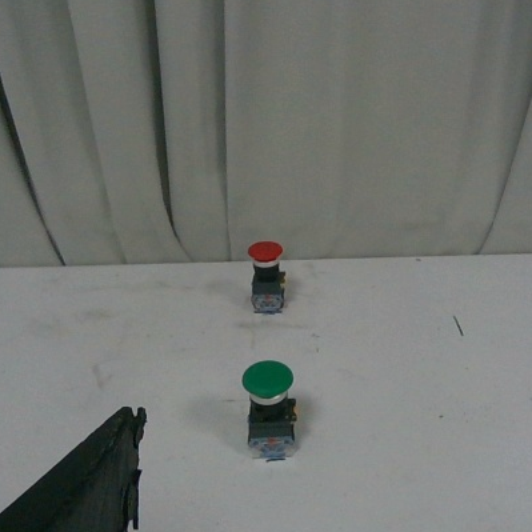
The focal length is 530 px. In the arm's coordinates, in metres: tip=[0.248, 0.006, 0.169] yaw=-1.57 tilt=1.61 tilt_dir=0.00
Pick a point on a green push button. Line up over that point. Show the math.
Green push button: at (268, 408)
Spot straight below the gripper: below the picture
Error right in the picture ≈ -0.032 m
Error up in the picture ≈ 0.230 m
Picture right, in the arm's axes = (cos(yaw), sin(yaw)) = (cos(-1.57), sin(-1.57)) = (0.001, -1.000)
Picture up, in the arm's axes = (-sin(yaw), cos(yaw)) = (1.000, 0.001)
Move = error right × picture right + error up × picture up = -0.032 × (0.001, -1.000) + 0.230 × (1.000, 0.001) = (0.230, 0.032) m
Goal = tip + move = (0.248, 0.006) + (0.230, 0.032) = (0.478, 0.038) m
Distance to move = √(0.230² + 0.032²) = 0.232 m
Lined up before moving (within 0.02 m)? 0.232 ≥ 0.02, so no
